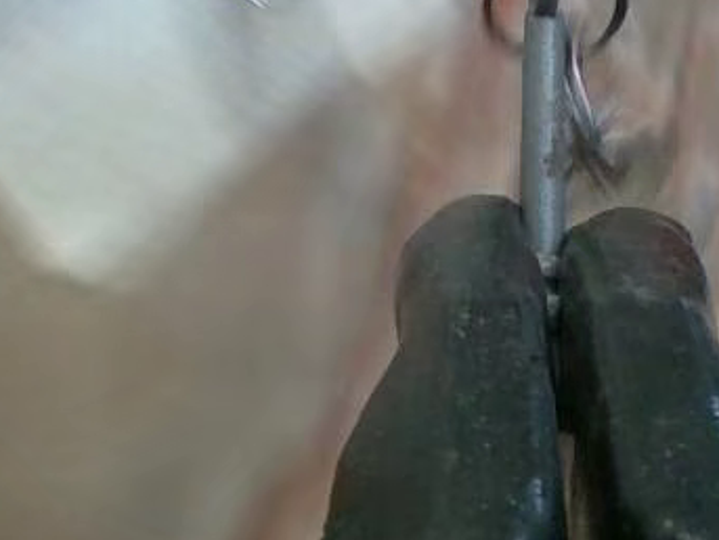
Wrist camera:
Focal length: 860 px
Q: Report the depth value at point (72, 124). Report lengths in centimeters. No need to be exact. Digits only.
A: 11
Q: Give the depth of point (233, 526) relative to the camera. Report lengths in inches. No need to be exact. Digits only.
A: 6
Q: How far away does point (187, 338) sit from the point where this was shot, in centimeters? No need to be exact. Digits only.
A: 13
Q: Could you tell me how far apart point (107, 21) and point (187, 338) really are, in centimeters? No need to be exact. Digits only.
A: 5
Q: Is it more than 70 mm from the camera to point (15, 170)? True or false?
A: True
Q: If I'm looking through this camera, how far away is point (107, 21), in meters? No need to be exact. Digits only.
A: 0.11
